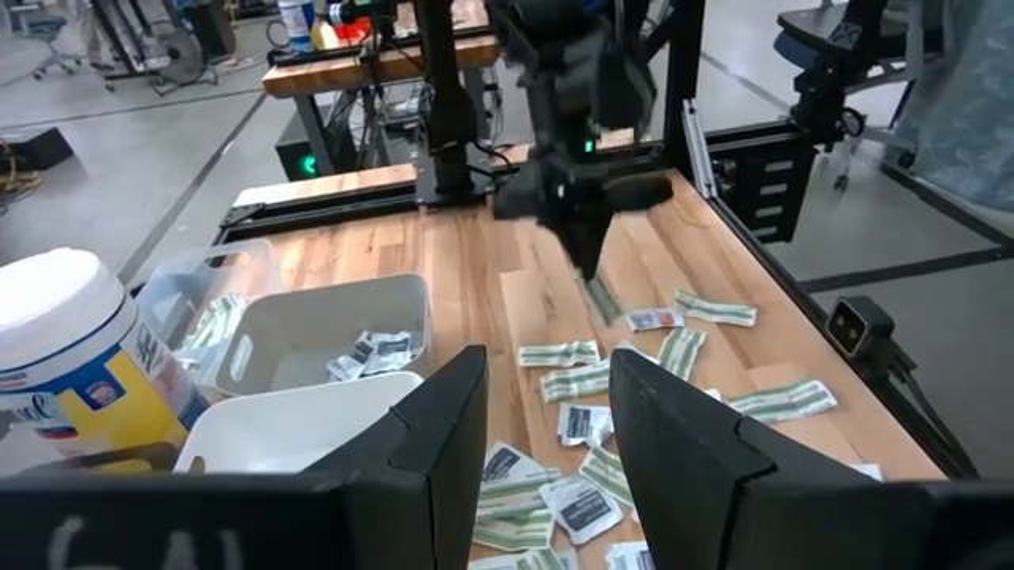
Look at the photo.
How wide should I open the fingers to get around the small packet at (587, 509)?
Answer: 4 centimetres.
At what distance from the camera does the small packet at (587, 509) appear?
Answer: 40 centimetres.
